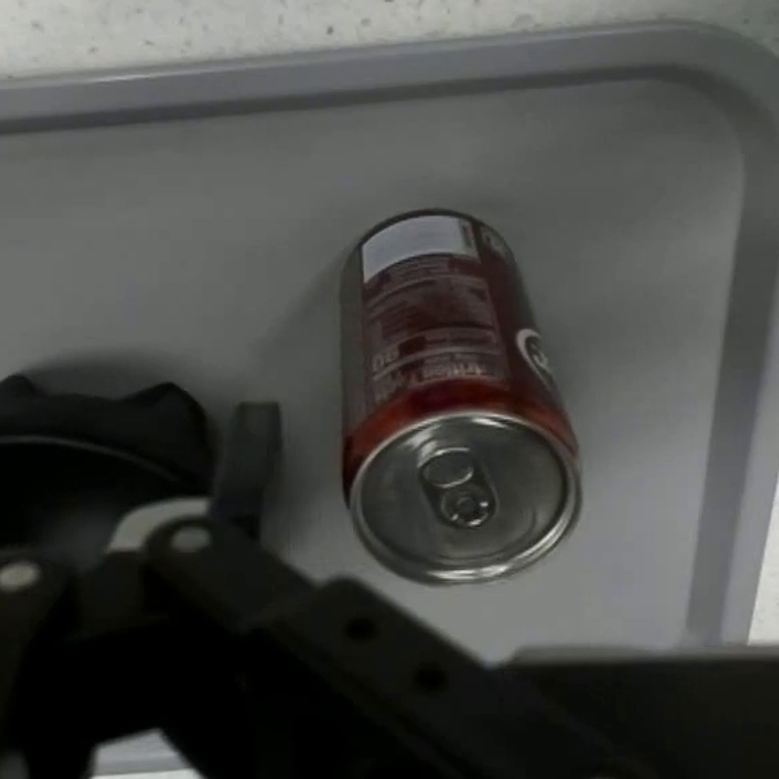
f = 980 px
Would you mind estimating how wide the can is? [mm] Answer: It measures about 53mm.
